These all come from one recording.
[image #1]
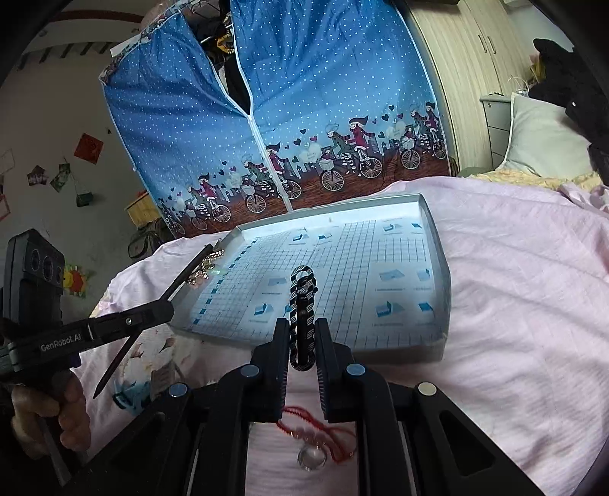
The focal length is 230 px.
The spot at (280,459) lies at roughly 13 cm from the camera.
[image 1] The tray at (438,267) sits 21 cm from the camera.
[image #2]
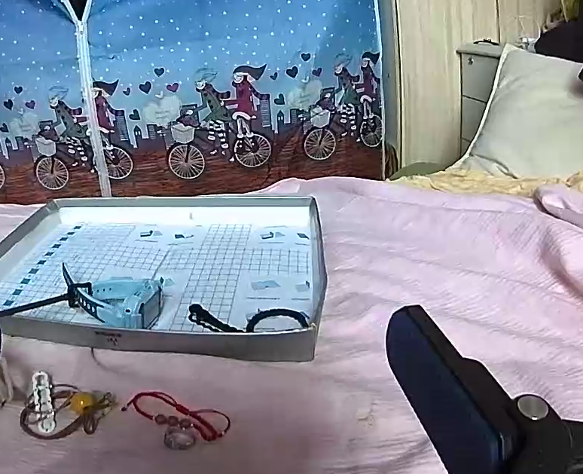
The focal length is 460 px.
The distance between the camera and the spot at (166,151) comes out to 113 cm.
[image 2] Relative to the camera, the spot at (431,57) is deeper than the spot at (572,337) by 92 cm.
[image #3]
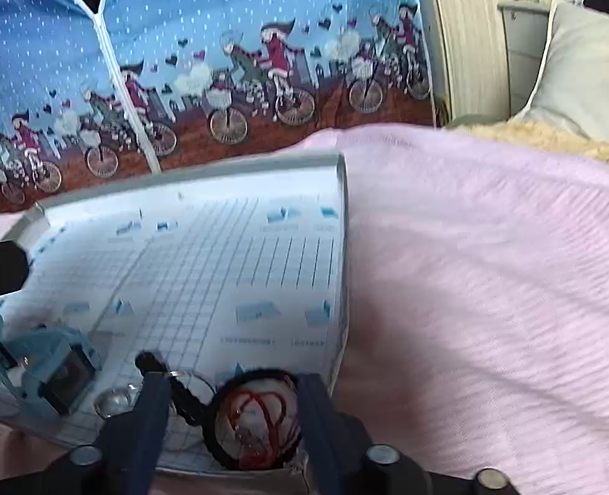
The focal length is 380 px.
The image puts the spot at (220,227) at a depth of 30 cm.
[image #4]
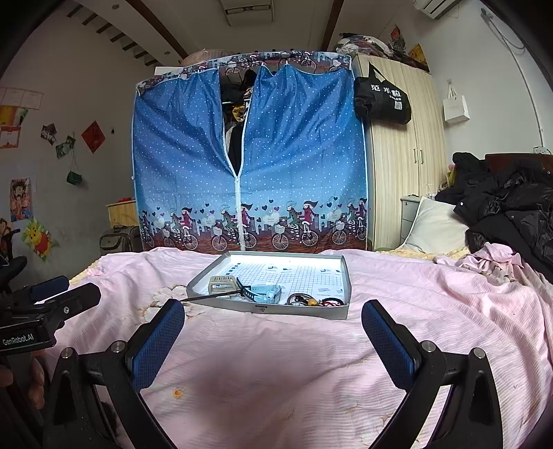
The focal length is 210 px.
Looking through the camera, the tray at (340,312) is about 36 cm away.
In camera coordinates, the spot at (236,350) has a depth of 30 cm.
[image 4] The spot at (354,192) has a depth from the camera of 119 cm.
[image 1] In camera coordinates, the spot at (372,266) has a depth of 27 cm.
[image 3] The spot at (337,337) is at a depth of 16 cm.
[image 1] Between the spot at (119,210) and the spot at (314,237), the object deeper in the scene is the spot at (119,210).
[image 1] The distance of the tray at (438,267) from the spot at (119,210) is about 273 cm.
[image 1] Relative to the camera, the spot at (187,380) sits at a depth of 23 cm.
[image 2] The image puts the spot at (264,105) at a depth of 113 cm.
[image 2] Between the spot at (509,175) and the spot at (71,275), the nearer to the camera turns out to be the spot at (71,275).
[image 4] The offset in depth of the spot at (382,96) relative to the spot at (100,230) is -104 cm.
